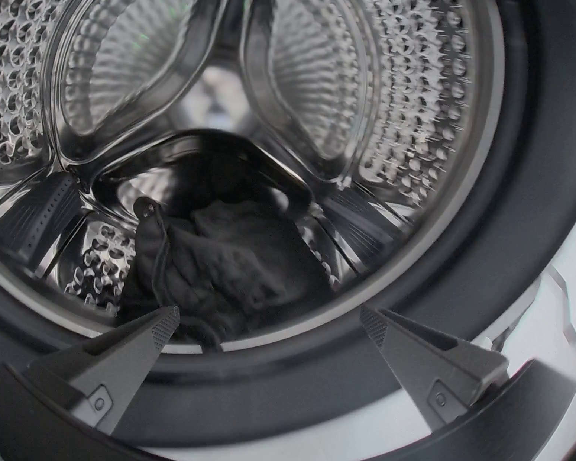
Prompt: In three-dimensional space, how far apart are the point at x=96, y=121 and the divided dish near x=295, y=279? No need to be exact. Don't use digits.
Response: no divided dish in this image

Prompt: Point to the steel drum.
Response: x=222, y=75

